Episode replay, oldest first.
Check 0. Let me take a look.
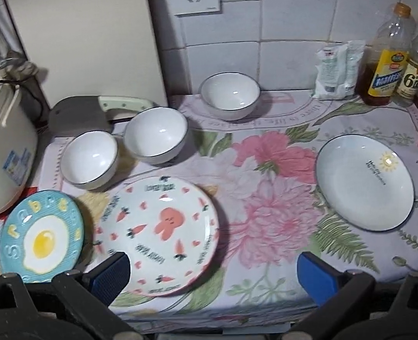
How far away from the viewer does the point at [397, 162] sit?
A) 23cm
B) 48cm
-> B) 48cm
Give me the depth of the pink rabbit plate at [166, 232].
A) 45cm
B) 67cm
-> A) 45cm
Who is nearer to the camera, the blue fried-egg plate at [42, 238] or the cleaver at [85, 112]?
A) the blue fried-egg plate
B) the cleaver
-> A) the blue fried-egg plate
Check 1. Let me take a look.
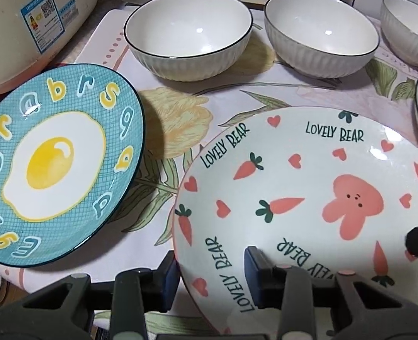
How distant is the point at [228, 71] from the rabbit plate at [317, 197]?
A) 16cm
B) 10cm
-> A) 16cm
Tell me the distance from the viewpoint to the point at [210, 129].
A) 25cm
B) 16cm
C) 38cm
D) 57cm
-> A) 25cm
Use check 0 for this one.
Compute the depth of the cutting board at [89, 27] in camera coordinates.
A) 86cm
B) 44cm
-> B) 44cm
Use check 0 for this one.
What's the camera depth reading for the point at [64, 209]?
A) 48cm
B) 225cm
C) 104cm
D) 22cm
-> A) 48cm
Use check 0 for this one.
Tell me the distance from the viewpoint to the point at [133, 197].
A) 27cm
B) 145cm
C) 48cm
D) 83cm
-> C) 48cm
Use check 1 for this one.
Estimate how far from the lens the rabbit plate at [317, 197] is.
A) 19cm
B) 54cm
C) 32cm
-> A) 19cm
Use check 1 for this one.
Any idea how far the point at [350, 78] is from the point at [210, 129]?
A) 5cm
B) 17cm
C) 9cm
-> B) 17cm
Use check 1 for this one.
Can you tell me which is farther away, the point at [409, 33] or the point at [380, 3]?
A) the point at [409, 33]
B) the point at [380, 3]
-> B) the point at [380, 3]
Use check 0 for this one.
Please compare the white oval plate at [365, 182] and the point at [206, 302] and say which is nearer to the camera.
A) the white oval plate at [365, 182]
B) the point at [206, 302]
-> B) the point at [206, 302]
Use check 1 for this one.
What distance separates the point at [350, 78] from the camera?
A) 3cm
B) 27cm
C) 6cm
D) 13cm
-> B) 27cm
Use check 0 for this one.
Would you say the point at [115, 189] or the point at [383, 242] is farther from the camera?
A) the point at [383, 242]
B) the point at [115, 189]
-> B) the point at [115, 189]
